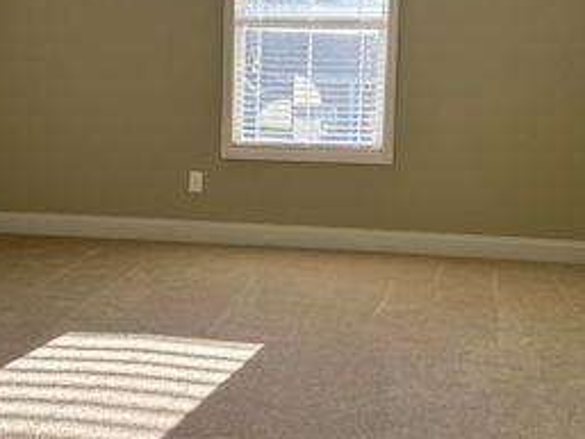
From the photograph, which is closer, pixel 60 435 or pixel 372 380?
pixel 60 435

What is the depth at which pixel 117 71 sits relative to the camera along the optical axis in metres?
5.47

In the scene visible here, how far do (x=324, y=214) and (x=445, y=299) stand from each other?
118 cm

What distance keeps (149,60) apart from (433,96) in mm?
1624

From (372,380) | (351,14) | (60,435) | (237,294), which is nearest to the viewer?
(60,435)

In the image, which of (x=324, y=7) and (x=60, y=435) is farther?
(x=324, y=7)

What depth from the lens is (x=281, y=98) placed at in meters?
5.41

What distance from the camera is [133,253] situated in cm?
523

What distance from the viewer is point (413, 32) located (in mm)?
5217

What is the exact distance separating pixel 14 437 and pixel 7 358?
74 centimetres

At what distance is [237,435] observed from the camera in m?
2.87

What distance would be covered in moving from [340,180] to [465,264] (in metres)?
0.83

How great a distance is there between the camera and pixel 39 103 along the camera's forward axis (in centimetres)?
556

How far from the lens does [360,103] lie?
211 inches

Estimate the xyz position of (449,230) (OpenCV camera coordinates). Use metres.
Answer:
(0.87, 0.06, 5.39)

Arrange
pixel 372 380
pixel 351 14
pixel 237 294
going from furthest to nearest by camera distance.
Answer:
1. pixel 351 14
2. pixel 237 294
3. pixel 372 380

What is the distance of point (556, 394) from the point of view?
10.8ft

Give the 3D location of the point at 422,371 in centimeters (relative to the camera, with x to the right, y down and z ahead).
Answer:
(46, 54, 349)

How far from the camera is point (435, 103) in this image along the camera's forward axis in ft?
17.3

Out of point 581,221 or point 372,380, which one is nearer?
point 372,380

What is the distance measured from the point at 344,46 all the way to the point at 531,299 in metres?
1.75

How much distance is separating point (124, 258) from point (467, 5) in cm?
229

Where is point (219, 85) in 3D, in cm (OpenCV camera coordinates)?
(-42, -77, 541)
